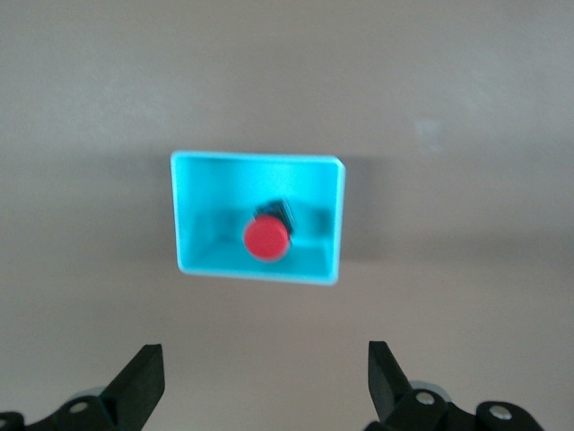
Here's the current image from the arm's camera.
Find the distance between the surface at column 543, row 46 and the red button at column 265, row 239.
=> About 11.6 in.
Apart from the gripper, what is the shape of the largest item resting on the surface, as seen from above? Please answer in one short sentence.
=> It is rectangular with rounded corners.
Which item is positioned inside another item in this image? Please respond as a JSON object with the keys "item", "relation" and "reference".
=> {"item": "round red object with a black base", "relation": "in", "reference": "light blue container"}
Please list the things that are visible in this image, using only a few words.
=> Light blue container, red and black object, black gripper fingers, plain grey surface.
